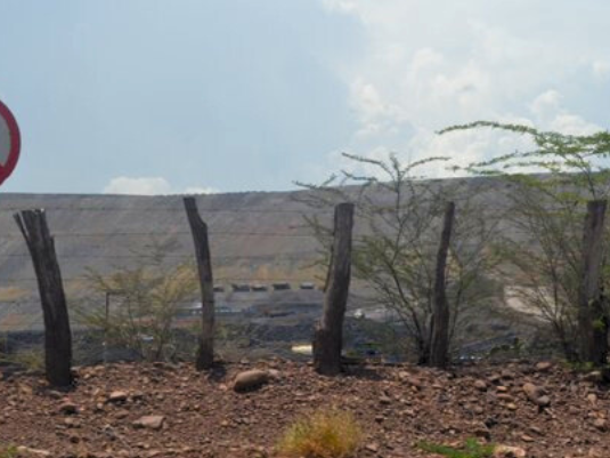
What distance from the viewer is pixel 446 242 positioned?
9603 mm

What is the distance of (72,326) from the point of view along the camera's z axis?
36.9 ft

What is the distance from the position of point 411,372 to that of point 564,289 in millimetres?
2116

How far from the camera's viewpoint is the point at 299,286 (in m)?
12.0

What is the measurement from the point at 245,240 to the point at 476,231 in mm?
2359

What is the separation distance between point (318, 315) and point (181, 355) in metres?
2.26

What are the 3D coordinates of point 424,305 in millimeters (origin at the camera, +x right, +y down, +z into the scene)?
(1027, 655, 10290)

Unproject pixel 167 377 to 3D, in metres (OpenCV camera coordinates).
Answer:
(-1.02, 1.10, 8.88)

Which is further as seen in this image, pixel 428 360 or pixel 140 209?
pixel 140 209

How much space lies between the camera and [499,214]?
1088cm

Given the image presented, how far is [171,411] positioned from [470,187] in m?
4.20

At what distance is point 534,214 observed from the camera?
35.3ft

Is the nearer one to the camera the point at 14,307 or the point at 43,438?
the point at 43,438

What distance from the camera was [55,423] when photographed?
7.80 m

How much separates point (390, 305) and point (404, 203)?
0.92 meters

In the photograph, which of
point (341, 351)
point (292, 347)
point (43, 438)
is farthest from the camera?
point (292, 347)

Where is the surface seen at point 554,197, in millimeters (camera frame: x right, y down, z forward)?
(2233, -285, 10730)

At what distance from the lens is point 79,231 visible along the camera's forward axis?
38.1 feet

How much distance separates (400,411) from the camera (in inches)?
319

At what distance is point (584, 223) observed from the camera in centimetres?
997

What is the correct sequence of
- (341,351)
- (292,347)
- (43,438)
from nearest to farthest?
1. (43,438)
2. (341,351)
3. (292,347)

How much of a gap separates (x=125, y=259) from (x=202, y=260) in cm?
211

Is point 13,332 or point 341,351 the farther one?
point 13,332
